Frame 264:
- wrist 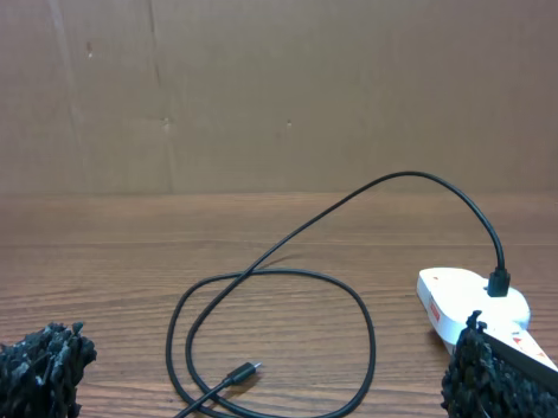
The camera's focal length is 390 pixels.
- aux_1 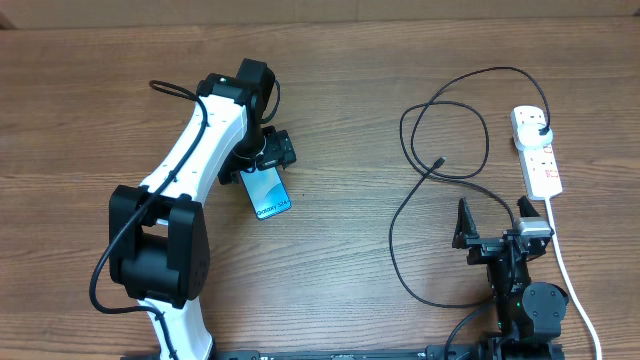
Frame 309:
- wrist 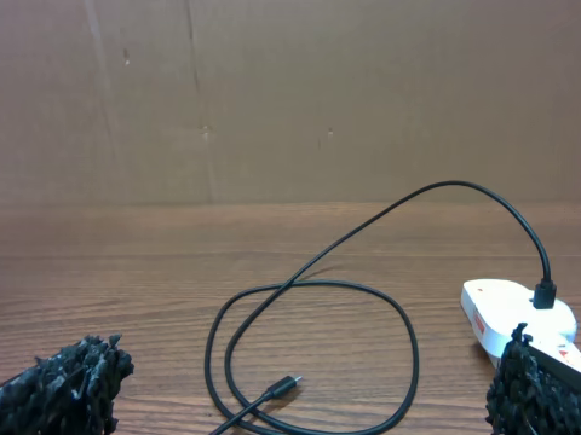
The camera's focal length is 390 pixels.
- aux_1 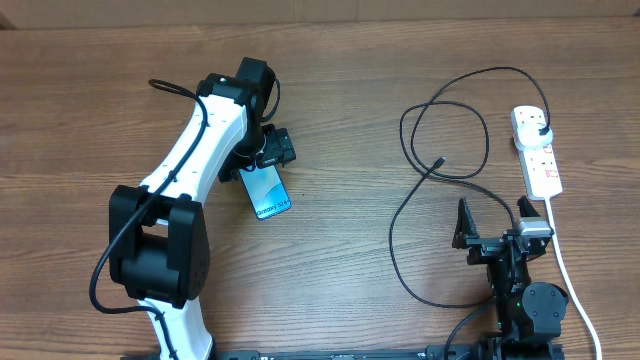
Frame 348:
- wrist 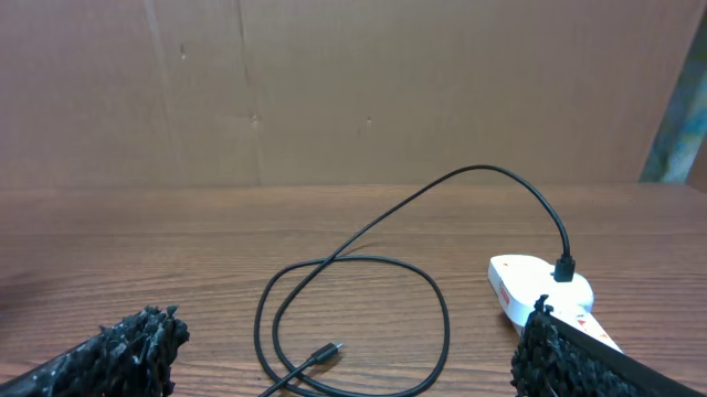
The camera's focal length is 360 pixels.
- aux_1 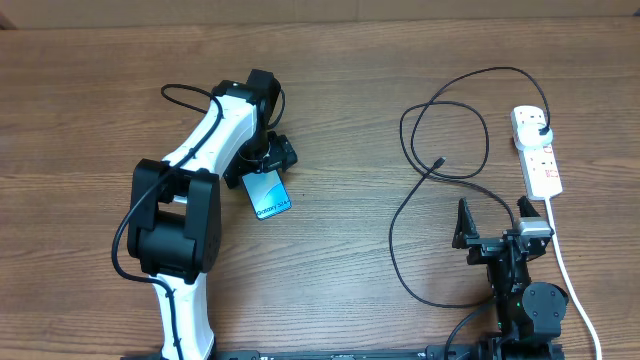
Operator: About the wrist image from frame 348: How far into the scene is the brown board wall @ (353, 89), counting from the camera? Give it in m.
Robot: Roughly 0.574 metres.
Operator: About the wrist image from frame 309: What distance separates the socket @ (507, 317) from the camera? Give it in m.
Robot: Its depth is about 0.293 metres.
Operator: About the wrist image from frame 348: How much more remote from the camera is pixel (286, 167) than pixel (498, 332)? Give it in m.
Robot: 0.306 metres more distance.
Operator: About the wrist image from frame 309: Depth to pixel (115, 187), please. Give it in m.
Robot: That's 0.659 metres.
